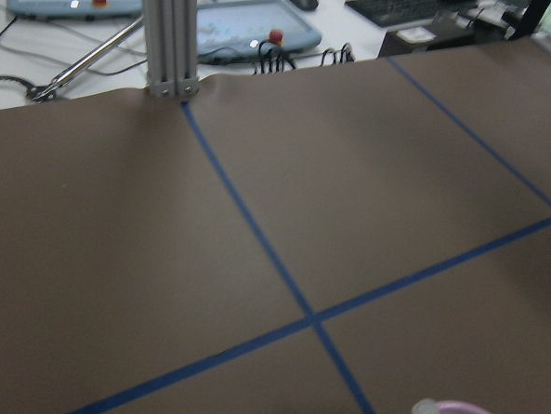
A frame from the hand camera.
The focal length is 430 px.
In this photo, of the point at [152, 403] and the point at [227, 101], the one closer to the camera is the point at [152, 403].
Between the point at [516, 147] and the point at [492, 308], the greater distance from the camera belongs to the point at [516, 147].
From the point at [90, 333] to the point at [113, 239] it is 88 mm.
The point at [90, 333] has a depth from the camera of 368 mm.
